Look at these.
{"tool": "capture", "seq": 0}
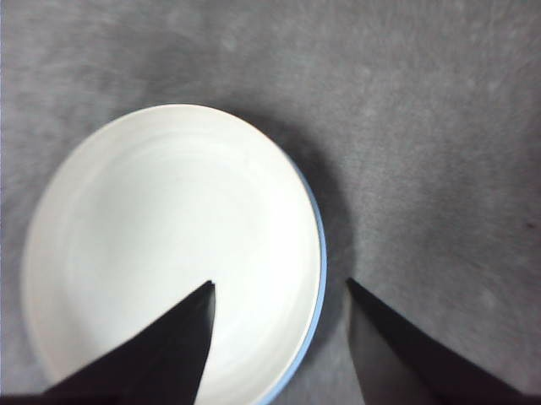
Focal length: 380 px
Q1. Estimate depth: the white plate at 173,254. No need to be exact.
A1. 26cm

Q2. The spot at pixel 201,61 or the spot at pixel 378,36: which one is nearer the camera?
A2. The spot at pixel 378,36

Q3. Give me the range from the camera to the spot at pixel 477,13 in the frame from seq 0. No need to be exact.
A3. 23cm

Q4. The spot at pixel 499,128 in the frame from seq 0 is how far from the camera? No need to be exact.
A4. 21cm

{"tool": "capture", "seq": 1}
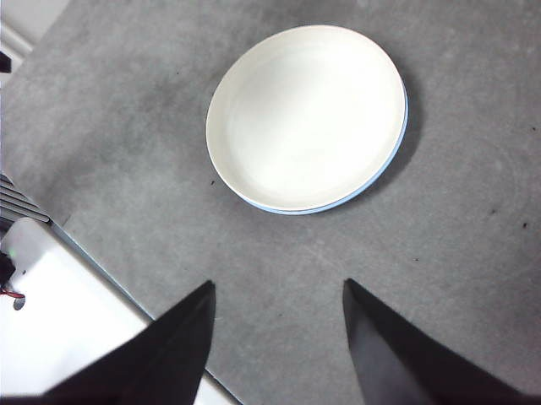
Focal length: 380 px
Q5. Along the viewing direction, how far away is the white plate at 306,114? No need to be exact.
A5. 41cm

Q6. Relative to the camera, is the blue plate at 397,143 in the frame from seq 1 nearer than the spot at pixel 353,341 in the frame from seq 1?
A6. No

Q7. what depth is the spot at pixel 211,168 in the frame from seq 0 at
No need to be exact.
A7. 26cm

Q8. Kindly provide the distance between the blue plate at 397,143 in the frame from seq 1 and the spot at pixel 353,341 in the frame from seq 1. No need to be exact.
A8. 27cm

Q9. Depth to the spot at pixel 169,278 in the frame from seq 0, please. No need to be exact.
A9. 26cm

